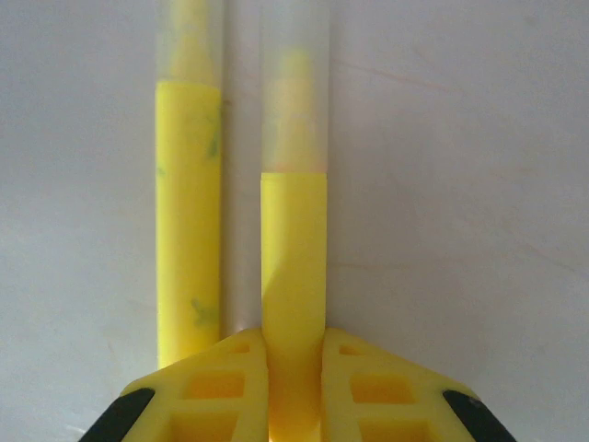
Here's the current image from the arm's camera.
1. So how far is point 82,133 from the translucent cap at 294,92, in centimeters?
5.9 cm.
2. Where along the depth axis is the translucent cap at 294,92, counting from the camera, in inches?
3.3 in.
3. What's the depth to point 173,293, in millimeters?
87 mm.
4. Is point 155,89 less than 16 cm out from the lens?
Yes.
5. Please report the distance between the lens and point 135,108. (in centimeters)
9.3 cm.
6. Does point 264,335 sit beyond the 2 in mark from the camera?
Yes.
